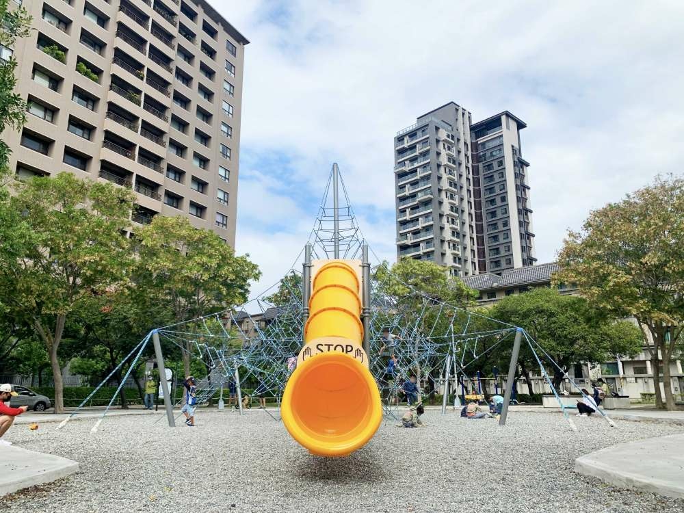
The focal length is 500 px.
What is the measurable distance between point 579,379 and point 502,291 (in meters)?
16.0

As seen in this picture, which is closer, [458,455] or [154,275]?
[458,455]

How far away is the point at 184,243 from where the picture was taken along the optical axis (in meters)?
32.0

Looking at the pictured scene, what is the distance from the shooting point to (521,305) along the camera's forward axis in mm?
42844

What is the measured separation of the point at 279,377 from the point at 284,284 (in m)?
4.88

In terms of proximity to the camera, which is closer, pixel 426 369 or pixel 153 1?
pixel 426 369

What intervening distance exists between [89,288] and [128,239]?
4.48 metres

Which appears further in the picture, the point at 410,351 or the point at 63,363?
the point at 63,363

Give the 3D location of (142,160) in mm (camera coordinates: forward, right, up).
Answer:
(48344, -19282, 9294)

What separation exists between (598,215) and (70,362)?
4247 centimetres

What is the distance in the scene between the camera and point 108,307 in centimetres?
3081

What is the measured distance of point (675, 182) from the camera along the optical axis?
2381 cm

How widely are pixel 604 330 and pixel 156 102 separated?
151 feet

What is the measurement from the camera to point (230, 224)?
56.7 meters

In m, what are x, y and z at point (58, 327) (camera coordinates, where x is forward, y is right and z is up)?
(25.11, -14.24, -3.56)

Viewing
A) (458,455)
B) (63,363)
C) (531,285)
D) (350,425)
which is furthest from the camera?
(531,285)

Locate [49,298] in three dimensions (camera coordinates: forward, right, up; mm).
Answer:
(23516, -13755, -1979)

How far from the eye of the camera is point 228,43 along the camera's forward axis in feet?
205

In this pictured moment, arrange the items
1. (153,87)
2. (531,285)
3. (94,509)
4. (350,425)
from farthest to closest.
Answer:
(531,285), (153,87), (350,425), (94,509)

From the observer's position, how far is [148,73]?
1980 inches

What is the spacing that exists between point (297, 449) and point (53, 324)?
2392cm

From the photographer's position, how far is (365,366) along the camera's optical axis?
794 cm

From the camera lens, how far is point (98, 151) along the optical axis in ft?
142
